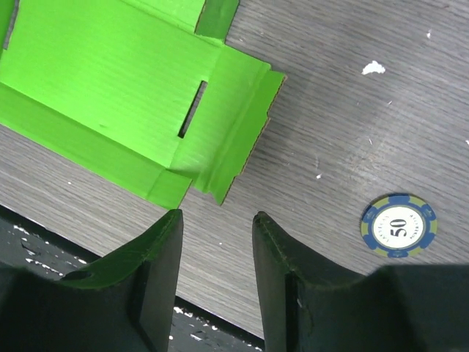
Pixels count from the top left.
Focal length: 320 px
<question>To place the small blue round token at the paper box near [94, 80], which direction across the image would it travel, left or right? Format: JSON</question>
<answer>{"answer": "left"}</answer>
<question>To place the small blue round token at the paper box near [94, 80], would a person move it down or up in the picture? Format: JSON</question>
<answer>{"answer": "up"}</answer>
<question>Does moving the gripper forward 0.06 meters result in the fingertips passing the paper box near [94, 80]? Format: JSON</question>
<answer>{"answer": false}</answer>
